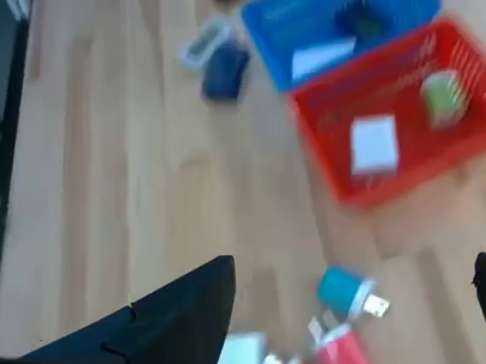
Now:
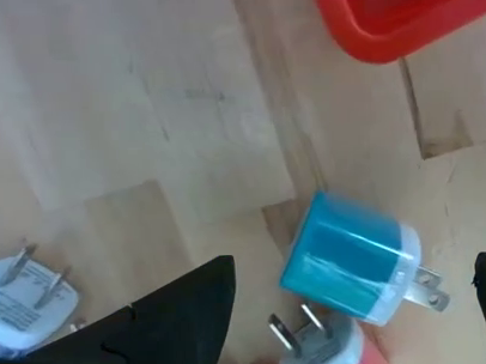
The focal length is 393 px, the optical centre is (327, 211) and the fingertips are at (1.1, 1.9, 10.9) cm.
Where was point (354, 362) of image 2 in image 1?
[345, 331]
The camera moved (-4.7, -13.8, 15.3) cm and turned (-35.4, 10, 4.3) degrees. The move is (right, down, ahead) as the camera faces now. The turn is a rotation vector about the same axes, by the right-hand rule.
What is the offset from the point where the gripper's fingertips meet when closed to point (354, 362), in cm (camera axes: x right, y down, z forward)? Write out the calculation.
Match in image 1: (345, 331)
Lens distortion: small
Corrected for the turn = (345, 331) rotated by (35.4, -10, -4.3) degrees = (273, 81)
Shift in y = 81 - 362 = -281 px
Pixels from centre = 81 - 211 = -130 px
Depth = (focal length * move down - pixels from centre * move ahead) / shift = (393 * (-13.8) - (-130) * 15.3) / (-281) = (-5423.4 - (-1989)) / (-281) = -3434.4 / (-281) = 12.2 cm
Right of the camera = (x - centre x) * depth / focal length = (354 - 327) * 12.2 / 393 = 0.8 cm
Down from the camera = (y - centre y) * depth / focal length = (362 - 211) * 12.2 / 393 = 4.7 cm
Offset = (right, down, depth) - fingertips = (0.8, 4.7, 12.2) - (1.1, 1.9, 10.9) = (-0.3, 2.8, 1.3) cm
Is that point where the fingertips would close? no
